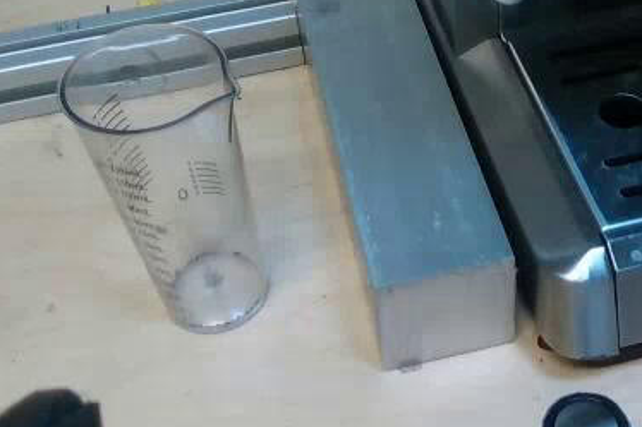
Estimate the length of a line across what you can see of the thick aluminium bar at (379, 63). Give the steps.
Real size ≈ 5.1 cm
Opposite edges: (314, 80), (434, 50)
Size in pixels = √((434 - 314)² + (80 - 50)²) = 124 px
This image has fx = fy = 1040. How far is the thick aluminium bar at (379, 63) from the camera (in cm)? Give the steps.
Distance from the camera = focal length · real size / size in pixels = 1040 · 5.1 / 124 = 42.8 cm
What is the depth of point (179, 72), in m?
0.355
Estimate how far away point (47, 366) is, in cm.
39.7
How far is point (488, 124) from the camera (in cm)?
40.1
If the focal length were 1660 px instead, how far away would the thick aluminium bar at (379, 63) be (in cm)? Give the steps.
Distance from the camera = focal length · real size / size in pixels = 1660 · 5.1 / 124 = 68.3 cm
